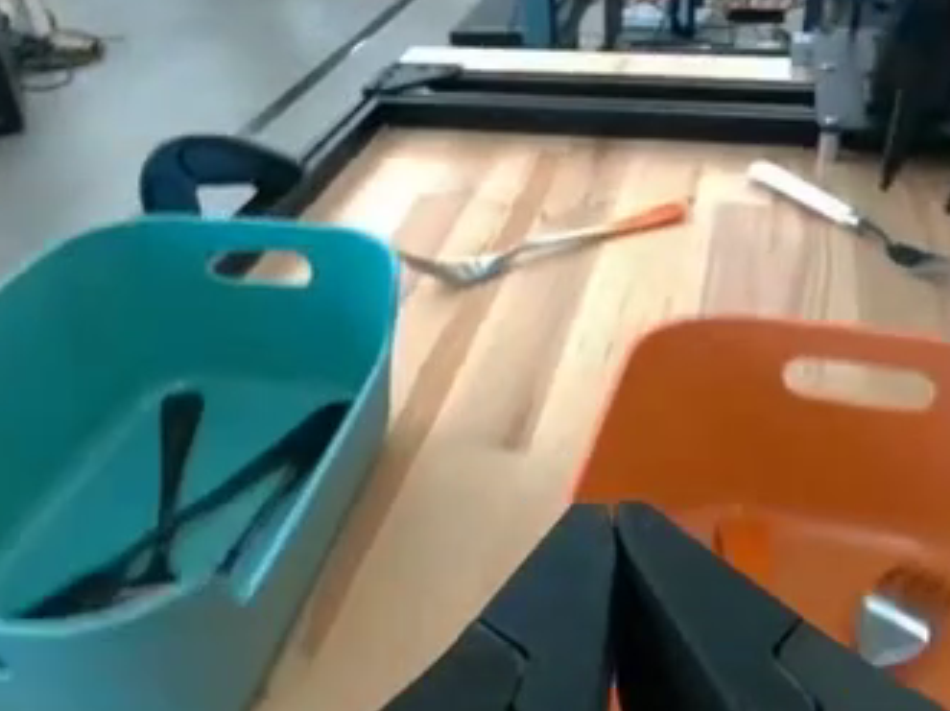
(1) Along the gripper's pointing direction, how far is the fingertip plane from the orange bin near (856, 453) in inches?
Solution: 7.6
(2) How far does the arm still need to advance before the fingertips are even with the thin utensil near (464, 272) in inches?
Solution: 15.5
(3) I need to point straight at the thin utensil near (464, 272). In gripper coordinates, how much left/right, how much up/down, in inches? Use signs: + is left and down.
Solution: (1.9, 2.3)
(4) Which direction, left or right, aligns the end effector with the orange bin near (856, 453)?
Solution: right
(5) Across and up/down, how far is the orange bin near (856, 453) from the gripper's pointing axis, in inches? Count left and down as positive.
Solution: (-3.9, 2.9)
